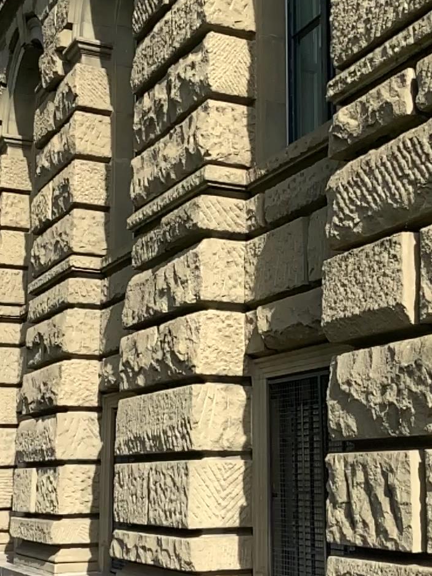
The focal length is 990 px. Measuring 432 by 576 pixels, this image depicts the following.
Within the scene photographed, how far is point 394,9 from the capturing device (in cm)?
487

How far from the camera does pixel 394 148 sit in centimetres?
472

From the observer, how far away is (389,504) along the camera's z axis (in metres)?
4.52

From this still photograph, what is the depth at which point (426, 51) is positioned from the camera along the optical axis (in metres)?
4.62

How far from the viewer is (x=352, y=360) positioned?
4.84m

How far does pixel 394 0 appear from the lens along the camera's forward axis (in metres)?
4.88

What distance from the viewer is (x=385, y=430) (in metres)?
4.56
